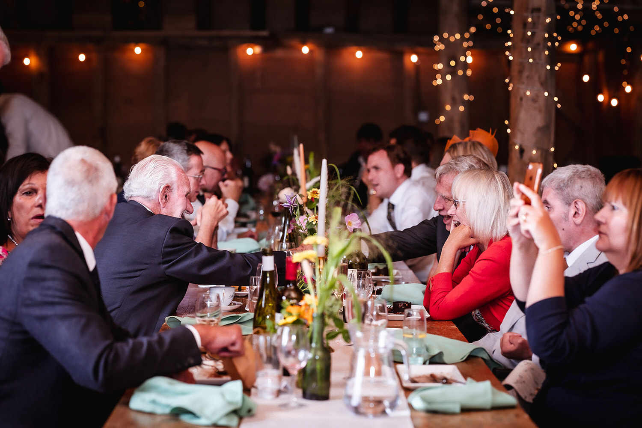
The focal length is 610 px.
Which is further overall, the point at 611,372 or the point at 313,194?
the point at 313,194

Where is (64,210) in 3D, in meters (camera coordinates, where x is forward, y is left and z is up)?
(1.45, 0.61, 0.01)

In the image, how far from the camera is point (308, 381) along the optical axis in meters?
1.42

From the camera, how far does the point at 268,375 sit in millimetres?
1438

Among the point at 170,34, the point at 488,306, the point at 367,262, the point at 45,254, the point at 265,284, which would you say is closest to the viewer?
the point at 45,254

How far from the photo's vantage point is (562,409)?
1.61 meters

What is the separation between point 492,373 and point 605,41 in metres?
8.94

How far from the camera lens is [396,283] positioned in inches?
116

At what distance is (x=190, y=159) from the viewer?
3400 millimetres

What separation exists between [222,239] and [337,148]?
5.80 m

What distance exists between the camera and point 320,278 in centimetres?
158

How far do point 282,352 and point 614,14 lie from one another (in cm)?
893

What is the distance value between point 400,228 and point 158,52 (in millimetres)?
6441

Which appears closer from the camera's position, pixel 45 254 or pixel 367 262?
pixel 45 254

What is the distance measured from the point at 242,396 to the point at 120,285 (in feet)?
3.59

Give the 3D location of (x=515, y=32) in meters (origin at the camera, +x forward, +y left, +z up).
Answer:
(4.16, -1.32, 1.24)

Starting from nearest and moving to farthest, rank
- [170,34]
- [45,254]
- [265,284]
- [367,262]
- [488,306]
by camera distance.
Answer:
[45,254] → [265,284] → [488,306] → [367,262] → [170,34]

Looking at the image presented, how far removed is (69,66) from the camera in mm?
9398

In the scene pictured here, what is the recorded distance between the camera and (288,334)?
138cm

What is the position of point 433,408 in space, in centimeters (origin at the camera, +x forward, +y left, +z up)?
(137, -25, -44)

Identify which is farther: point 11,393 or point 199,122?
point 199,122

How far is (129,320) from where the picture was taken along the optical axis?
2262 mm

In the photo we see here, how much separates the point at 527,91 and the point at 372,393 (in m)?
3.23
